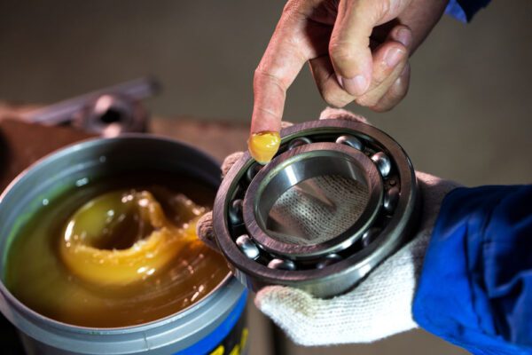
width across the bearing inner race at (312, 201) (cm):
9.8
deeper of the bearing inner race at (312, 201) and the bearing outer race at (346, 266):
bearing inner race
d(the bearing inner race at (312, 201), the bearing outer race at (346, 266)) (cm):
11.1
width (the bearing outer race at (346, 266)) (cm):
12.5
